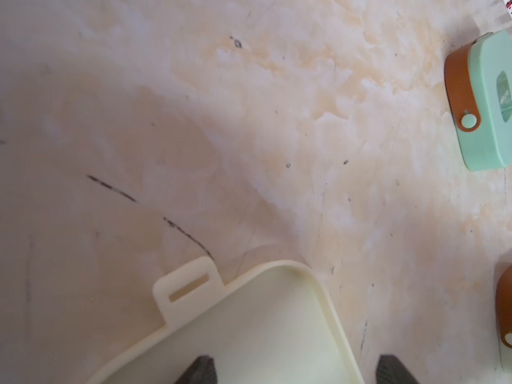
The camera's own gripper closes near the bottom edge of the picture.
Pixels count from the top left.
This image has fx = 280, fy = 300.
For this frame, decide whether the end effector is aligned with the lid at (271, 354) to within 2.9 centimetres.
[A] Yes
[B] No

A

How far must I push the gripper forward so the fingertips line up with the brown strap at (458, 80)?
[A] 38.2 centimetres
[B] 18.9 centimetres

B

How far do I shift left or right to line up with the brown strap at (458, 80)?
[A] right 13.6 centimetres
[B] left 13.6 centimetres

A

Compute the distance along the gripper's forward axis from the finger tips to the lid at (271, 354).

1.7 centimetres.

